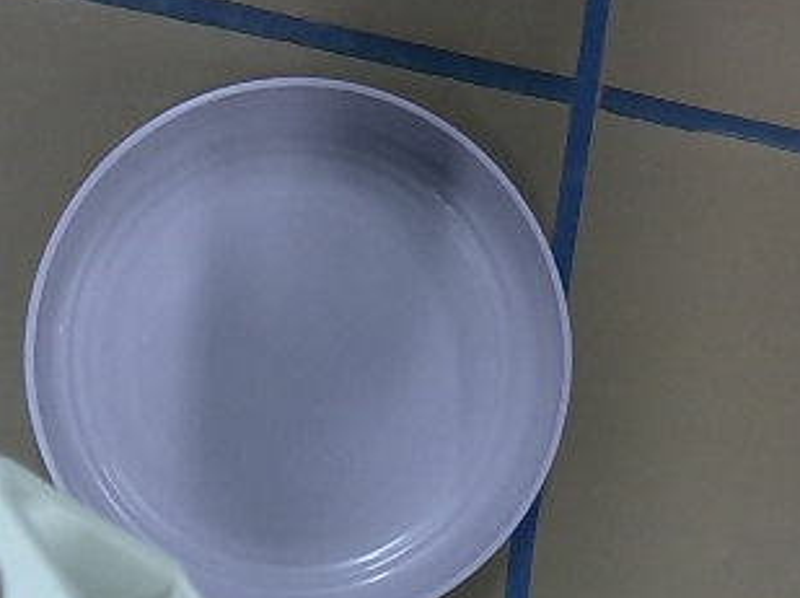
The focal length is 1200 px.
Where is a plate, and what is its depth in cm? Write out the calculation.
Position in the image: (299, 332)
Edge pixels: (93, 171), (516, 520)
Apparent size = √((516 − 93)² + (520 − 171)²) = 548 px
True size ≈ 19.8 cm
Distance = focal length × true size ÷ apparent size = 1200 × 19.8 ÷ 548 = 43.4 cm
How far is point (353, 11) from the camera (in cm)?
44.8
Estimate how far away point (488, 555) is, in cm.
45.0
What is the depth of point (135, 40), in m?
0.43
